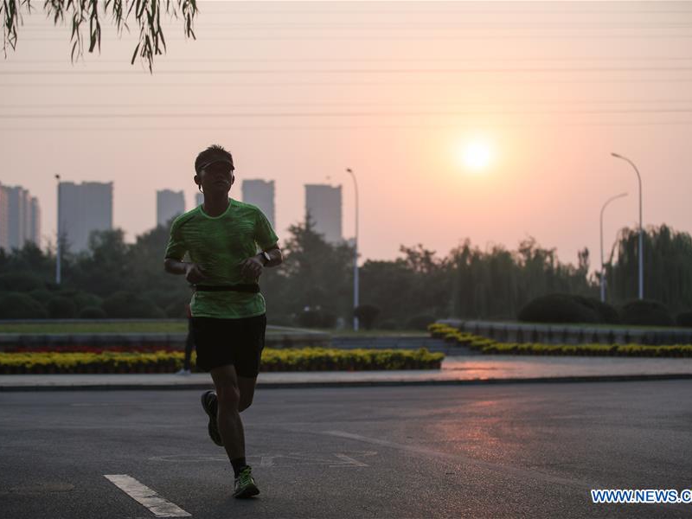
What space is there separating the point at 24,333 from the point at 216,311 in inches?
921

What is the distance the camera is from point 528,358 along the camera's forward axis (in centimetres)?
3161

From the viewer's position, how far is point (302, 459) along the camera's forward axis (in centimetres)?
898

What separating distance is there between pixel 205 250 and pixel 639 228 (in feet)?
160

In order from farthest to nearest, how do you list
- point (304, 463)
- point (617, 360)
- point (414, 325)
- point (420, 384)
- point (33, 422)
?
point (414, 325) → point (617, 360) → point (420, 384) → point (33, 422) → point (304, 463)

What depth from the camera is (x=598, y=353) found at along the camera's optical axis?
32268mm

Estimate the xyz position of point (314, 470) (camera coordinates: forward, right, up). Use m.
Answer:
(8.26, -0.23, -1.52)

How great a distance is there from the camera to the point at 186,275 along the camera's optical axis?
22.7 feet

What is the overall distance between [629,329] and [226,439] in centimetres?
2808

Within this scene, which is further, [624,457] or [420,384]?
[420,384]

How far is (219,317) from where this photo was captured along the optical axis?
22.6ft

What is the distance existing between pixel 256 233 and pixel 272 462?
236 cm

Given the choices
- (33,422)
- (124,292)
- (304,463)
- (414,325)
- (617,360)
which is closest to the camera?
(304,463)

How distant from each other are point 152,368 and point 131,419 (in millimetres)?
10903

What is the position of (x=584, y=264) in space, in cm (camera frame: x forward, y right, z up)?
(6428, 1333, -27)

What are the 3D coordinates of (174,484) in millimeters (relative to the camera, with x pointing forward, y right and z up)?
(7387, -1106, -1452)

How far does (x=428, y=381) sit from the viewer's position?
20573 millimetres

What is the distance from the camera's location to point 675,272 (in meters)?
50.8

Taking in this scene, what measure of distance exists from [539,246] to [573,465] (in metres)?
56.8

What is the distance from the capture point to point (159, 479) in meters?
7.65

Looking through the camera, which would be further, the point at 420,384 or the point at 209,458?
the point at 420,384

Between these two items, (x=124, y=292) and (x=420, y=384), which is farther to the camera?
(x=124, y=292)

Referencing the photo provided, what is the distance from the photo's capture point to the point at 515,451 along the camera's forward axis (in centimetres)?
942
